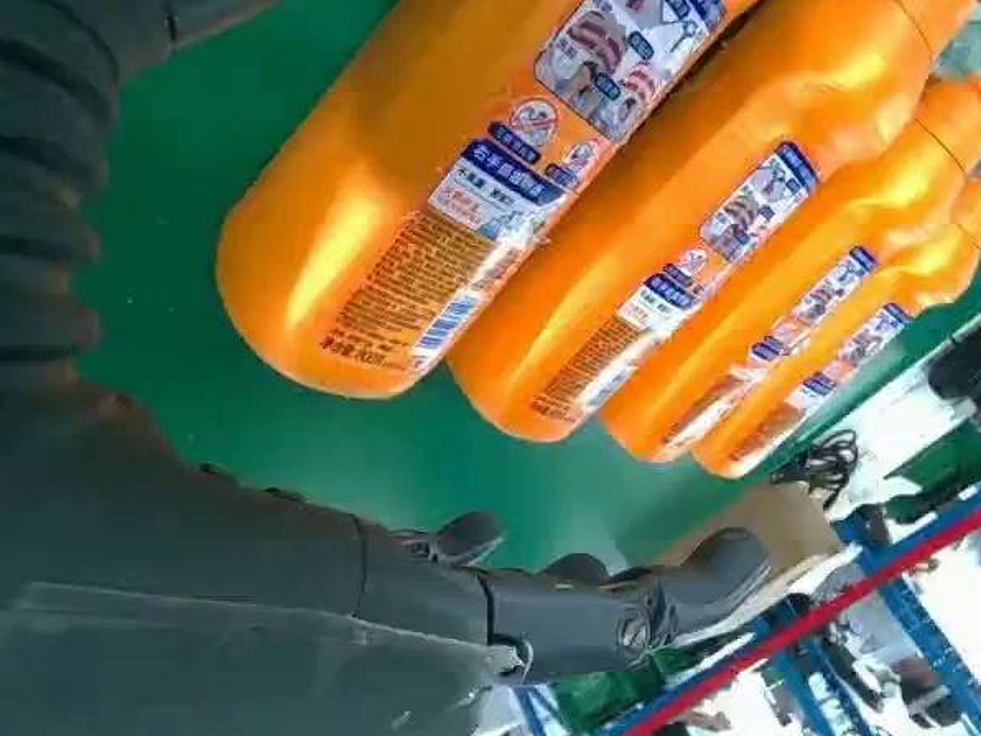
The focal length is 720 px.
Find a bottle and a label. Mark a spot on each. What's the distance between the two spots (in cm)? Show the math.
Bottle: at (476, 114), depth ≈ 19.8 cm
Label: at (603, 73), depth ≈ 20.4 cm
Offset in the image plane ≈ 3.8 cm
Depth offset = 20.4 − 19.8 = 0.6 cm
Distance = √(offset in the image plane² + depth offset²) = √(3.8² + 0.6²) = 3.8 cm
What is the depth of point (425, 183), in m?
0.206
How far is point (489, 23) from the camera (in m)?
0.190
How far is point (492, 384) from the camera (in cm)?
31.8
